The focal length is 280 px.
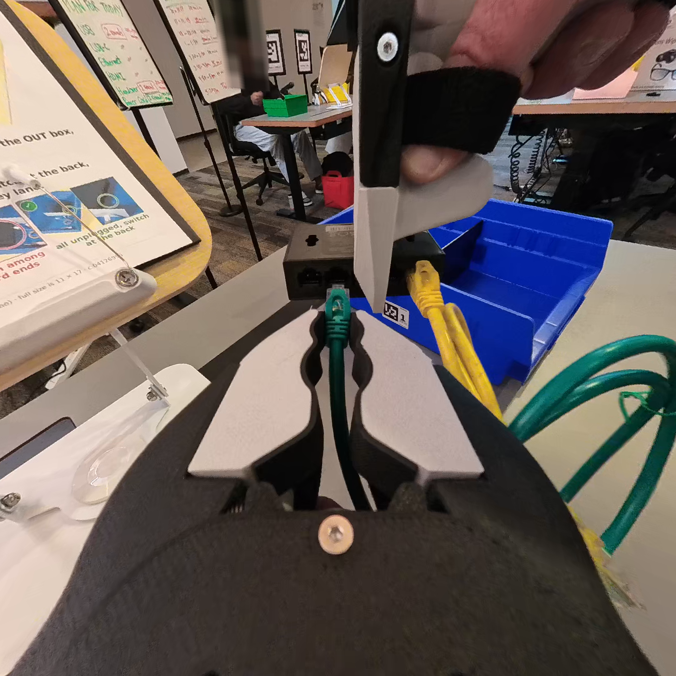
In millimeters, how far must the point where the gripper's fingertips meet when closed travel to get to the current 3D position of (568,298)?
296

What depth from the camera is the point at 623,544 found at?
19.7cm

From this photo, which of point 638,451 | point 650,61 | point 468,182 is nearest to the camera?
point 468,182

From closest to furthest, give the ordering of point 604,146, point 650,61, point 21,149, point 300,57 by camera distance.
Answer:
point 21,149
point 650,61
point 604,146
point 300,57

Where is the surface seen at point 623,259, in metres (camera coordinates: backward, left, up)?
(-0.428, -0.431, 0.118)

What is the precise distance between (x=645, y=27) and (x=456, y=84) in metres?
0.07

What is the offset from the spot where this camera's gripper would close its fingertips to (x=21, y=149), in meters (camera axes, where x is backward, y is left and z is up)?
(-0.031, 0.195, 0.105)

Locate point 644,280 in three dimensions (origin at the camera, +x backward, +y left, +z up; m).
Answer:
(-0.390, -0.421, 0.080)

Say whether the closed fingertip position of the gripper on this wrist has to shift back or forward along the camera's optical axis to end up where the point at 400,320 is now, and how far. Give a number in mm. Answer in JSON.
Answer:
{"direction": "forward", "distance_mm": 203}

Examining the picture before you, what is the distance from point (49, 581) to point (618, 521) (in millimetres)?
377

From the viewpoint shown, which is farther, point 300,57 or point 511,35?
point 300,57

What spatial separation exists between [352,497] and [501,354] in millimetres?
216

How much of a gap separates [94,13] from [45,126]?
1227 millimetres

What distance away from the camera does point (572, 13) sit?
95mm

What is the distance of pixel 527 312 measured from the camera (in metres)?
0.37

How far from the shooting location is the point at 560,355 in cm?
31.6

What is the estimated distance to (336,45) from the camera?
1908mm

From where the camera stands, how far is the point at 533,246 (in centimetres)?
37.3

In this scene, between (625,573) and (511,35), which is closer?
(511,35)

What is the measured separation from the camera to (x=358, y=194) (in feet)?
0.37

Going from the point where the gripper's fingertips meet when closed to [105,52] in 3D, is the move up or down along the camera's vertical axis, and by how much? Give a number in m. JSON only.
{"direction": "up", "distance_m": 0.881}

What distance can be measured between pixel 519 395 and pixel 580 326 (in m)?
0.14

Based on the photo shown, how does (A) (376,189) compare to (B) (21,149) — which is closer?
(A) (376,189)

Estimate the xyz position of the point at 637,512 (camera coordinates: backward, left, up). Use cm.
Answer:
(-14.0, -14.8, -8.6)

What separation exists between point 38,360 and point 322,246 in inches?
6.76

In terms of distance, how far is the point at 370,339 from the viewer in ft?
0.35

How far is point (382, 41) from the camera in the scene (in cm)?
8.1
